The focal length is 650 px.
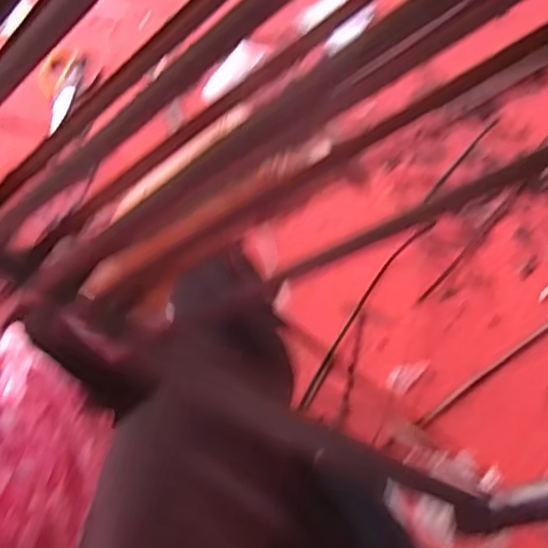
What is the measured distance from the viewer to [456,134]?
1.148 metres

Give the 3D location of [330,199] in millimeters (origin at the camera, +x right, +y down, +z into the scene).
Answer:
(96, -127, 1088)

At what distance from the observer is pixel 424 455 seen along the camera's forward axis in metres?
0.495

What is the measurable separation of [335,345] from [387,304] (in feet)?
0.351

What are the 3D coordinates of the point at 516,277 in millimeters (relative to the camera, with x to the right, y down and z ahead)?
(391, 5, 1043)

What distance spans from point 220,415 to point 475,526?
7.88 inches

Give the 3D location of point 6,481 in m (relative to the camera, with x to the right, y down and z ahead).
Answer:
(-0.139, 0.107, 0.350)

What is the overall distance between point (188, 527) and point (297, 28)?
1.058 metres

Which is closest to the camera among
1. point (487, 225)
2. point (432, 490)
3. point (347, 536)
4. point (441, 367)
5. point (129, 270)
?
point (129, 270)

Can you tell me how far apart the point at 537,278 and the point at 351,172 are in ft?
1.144

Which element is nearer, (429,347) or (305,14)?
(429,347)

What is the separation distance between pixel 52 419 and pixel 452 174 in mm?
931

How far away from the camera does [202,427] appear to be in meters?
0.507

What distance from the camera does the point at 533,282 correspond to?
1.047 m

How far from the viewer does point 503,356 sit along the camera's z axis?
3.227 feet

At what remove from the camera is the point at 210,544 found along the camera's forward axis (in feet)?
1.623

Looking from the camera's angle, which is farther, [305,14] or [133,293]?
[305,14]

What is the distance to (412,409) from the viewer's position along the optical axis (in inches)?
36.85

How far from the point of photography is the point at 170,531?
493 millimetres

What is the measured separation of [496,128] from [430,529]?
2.841ft

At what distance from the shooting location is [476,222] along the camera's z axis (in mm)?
1089

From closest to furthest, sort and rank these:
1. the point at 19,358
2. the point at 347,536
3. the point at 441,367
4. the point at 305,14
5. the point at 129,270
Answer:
1. the point at 19,358
2. the point at 129,270
3. the point at 347,536
4. the point at 441,367
5. the point at 305,14

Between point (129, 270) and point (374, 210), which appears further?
point (374, 210)
